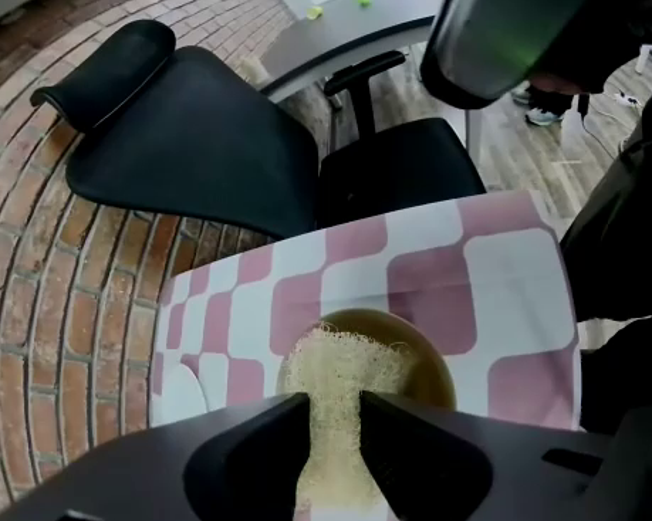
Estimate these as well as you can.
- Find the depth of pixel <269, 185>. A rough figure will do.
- 0.49 m
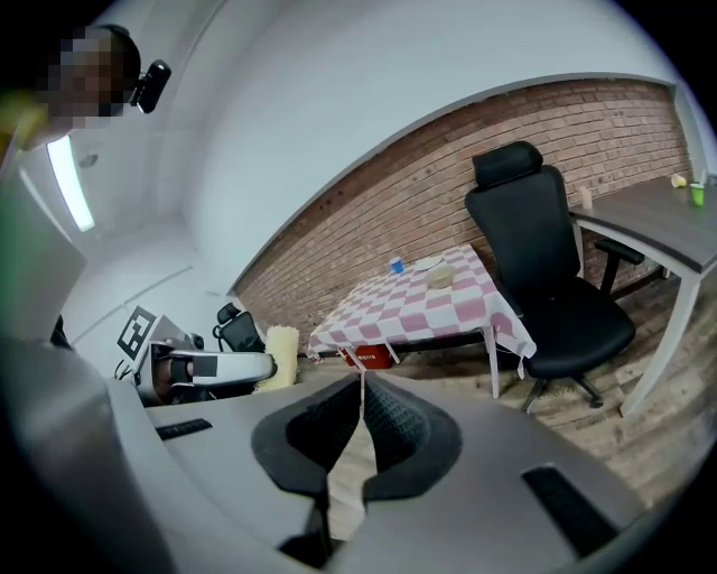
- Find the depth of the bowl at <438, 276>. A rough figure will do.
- 0.62 m
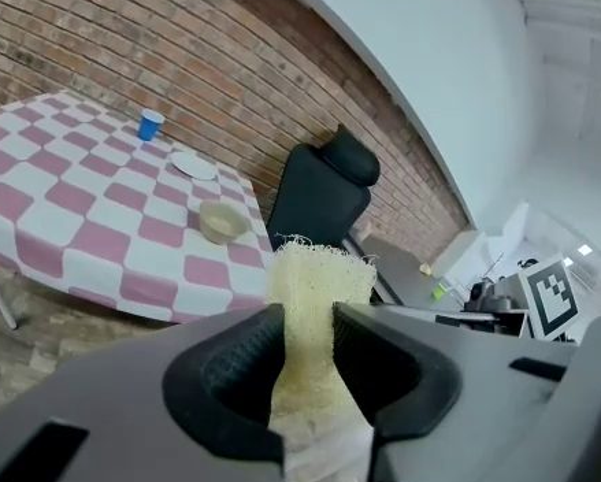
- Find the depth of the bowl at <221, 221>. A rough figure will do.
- 0.48 m
